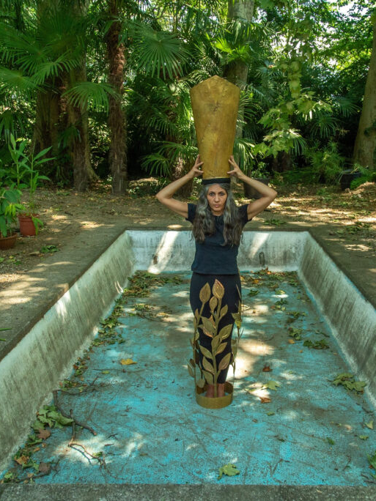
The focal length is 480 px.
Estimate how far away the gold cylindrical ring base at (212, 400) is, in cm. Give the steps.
Endpoints: (196, 401), (233, 388)
Actual size ≈ 31.7 cm
Size in the image = sqrt((233 - 196)^2 + (401 - 388)^2) = 39 px
Depth = focal length * actual size / size in the image = 480 * 31.7 / 39 = 390.2 cm
